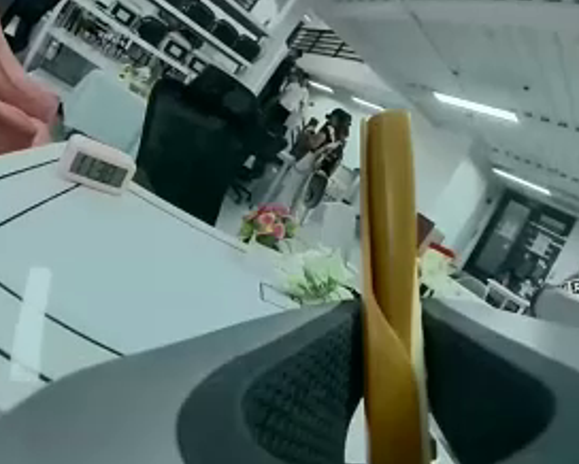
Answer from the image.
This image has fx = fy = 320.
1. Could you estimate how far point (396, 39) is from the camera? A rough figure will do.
3.39 meters
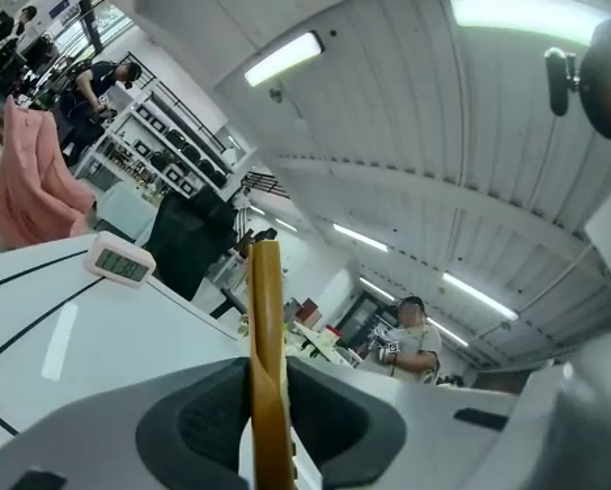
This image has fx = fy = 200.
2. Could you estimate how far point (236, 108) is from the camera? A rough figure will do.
3.05 meters
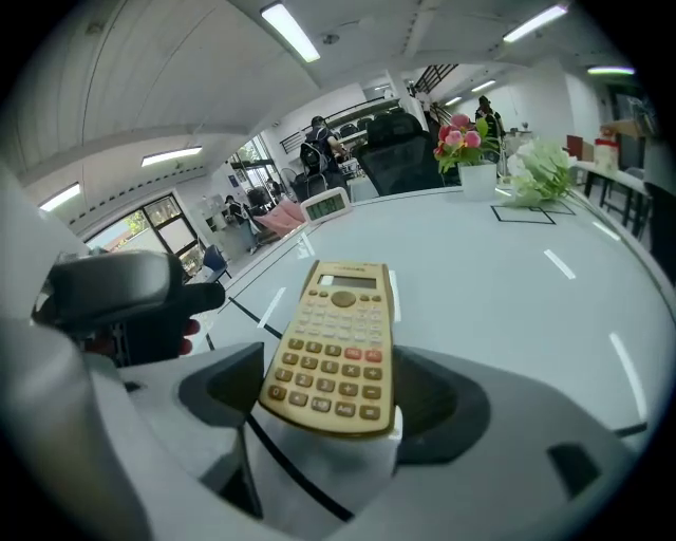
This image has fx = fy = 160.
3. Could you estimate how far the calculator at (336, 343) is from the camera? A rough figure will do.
0.09 meters
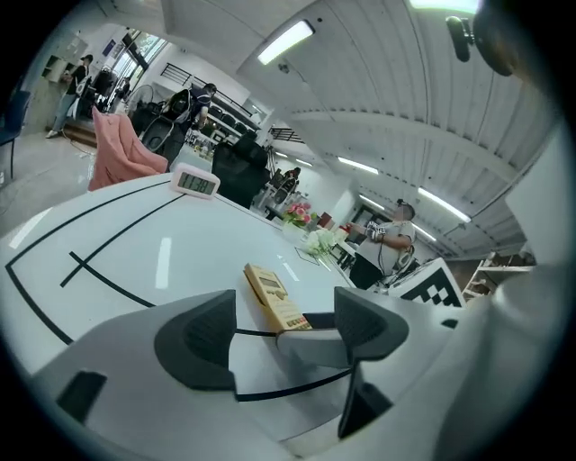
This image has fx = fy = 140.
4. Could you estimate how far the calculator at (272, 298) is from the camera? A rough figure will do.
0.18 meters
